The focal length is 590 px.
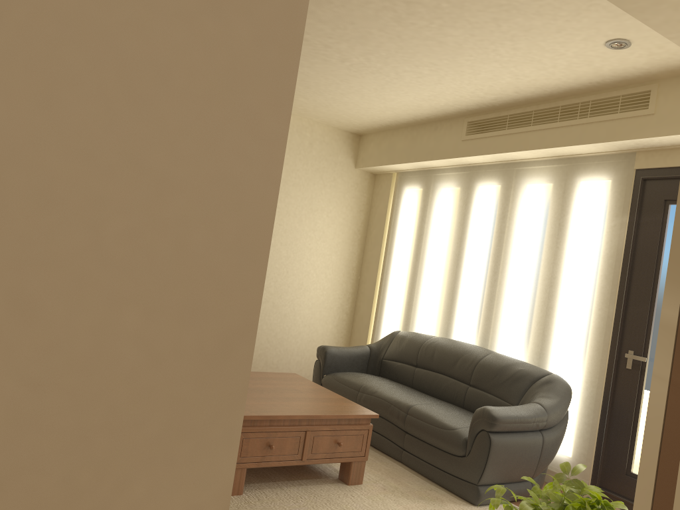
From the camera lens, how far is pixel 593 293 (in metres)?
4.48

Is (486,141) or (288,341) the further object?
(288,341)

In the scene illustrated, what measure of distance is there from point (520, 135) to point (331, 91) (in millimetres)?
1742

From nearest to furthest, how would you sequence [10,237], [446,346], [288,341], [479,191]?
1. [10,237]
2. [446,346]
3. [479,191]
4. [288,341]

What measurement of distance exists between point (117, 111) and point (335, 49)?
13.4 feet

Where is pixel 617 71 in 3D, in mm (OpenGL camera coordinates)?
(1866, 1233, -3954)

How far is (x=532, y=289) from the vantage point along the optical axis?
4.95 metres

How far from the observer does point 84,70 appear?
49cm

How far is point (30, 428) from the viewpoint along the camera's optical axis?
1.61ft

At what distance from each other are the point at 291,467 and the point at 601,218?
2948 mm

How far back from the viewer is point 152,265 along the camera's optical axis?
21.1 inches

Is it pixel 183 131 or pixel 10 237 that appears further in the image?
pixel 183 131

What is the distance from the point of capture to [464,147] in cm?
548

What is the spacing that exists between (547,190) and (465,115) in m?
1.10

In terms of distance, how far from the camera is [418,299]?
6.15 metres

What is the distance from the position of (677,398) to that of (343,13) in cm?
320

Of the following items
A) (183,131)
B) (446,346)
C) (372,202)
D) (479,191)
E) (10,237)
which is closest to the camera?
(10,237)

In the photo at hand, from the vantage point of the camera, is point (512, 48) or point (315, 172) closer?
point (512, 48)

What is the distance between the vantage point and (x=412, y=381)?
211 inches

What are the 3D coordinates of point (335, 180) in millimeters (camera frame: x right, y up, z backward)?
(-58, 868, -6843)

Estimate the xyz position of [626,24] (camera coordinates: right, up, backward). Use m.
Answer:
(1.60, 1.29, -3.29)

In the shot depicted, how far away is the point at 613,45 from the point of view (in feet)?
11.7

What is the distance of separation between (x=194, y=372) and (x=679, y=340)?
39.7 inches
